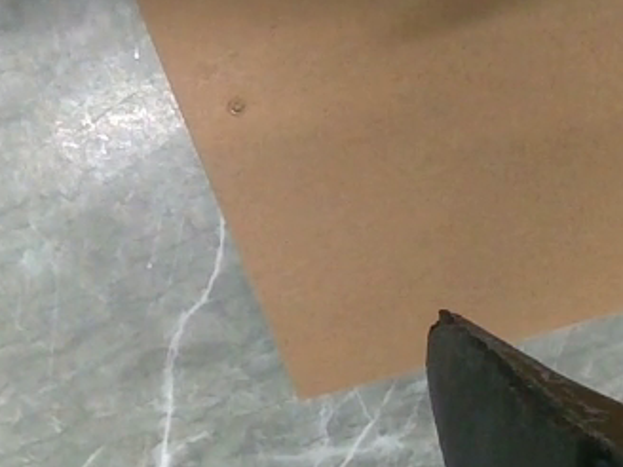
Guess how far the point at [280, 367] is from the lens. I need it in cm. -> about 25.8 cm
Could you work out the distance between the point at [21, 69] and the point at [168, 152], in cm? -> about 4.3 cm
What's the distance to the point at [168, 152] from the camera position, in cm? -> about 21.4 cm
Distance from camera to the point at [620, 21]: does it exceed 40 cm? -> no
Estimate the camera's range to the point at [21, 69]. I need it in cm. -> about 19.7 cm
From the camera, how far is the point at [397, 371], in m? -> about 0.262 m
